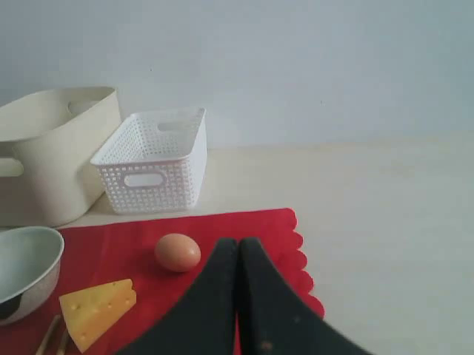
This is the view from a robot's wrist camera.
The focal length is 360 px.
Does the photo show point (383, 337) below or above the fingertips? below
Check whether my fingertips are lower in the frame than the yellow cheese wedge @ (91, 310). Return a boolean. false
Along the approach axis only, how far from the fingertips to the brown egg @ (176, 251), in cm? 24.8 centimeters
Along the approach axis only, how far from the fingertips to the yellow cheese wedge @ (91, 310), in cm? 18.0 centimeters
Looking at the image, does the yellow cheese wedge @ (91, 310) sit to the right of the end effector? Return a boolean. false
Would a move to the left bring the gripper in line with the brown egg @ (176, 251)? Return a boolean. true
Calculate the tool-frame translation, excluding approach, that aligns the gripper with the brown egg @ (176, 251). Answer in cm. 6.5 centimeters to the left; 16.2 centimeters down
